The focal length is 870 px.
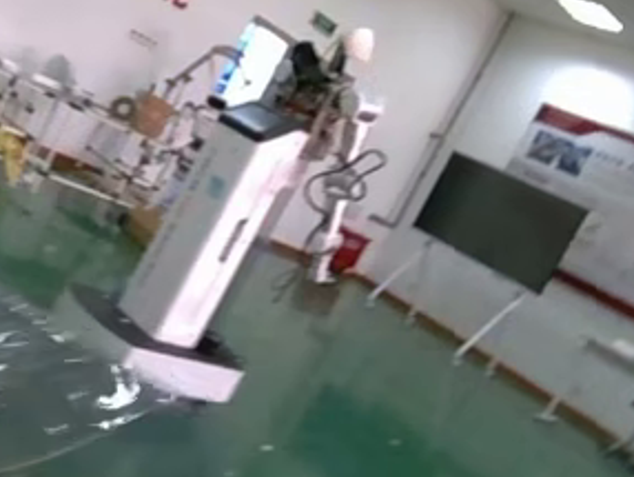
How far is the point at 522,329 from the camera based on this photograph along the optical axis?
7.56 m

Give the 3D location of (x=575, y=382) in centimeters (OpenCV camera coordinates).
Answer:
(200.7, 113.7, 731.8)

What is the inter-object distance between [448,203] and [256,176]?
4.83 m

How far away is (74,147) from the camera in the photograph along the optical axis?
623.1 centimetres

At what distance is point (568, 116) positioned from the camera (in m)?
7.86

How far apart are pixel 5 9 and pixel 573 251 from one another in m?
4.92

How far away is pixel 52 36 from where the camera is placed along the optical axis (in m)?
6.17

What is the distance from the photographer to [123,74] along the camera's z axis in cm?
658.9

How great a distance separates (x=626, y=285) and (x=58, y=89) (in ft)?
15.37

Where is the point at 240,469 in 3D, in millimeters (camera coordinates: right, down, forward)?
(-279, 824, 3130)

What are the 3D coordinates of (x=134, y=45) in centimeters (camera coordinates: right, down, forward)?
(-141.3, -149.3, 656.2)

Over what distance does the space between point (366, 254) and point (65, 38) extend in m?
3.36

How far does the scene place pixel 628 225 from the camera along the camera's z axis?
7454 millimetres

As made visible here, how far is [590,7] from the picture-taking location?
7.48 m

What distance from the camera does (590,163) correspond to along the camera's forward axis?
7.69 m

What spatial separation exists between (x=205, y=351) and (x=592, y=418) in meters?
4.76

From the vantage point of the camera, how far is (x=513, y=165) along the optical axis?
8.00 metres
